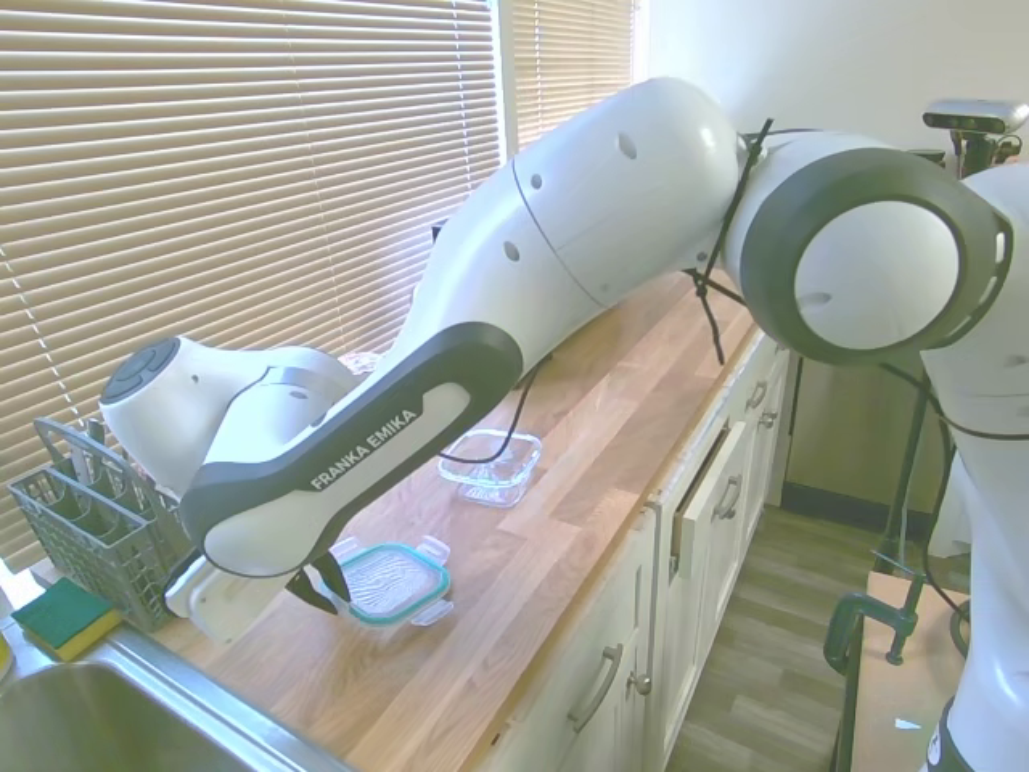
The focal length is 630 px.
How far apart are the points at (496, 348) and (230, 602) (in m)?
0.378
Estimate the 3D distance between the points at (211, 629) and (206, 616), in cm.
1.6
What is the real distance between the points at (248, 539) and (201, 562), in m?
0.187
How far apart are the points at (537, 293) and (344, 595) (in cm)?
47.0
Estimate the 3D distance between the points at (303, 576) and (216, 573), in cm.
10.4
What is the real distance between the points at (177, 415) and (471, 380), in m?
0.238
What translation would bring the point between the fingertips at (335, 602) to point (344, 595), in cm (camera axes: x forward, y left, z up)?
-0.6, -1.2, 0.9
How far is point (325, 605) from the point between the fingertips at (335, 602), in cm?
2.7
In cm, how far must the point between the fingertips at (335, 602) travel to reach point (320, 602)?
3.5
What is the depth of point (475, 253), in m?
0.361
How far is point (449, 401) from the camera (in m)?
0.367
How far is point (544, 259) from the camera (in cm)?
35.3
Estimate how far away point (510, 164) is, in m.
0.373
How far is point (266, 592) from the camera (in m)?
0.588
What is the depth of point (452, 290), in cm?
36.1
